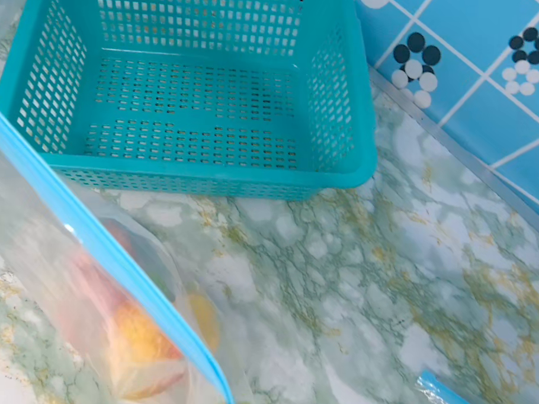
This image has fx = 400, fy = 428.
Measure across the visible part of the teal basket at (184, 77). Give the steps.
Physical span ≈ 35.8 cm
Opposite edges: (7, 61), (371, 95)
Apparent span = √((371 - 7)² + (95 - 61)²) = 366 px
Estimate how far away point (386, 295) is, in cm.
43.3
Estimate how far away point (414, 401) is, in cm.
39.2
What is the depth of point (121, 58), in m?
0.529
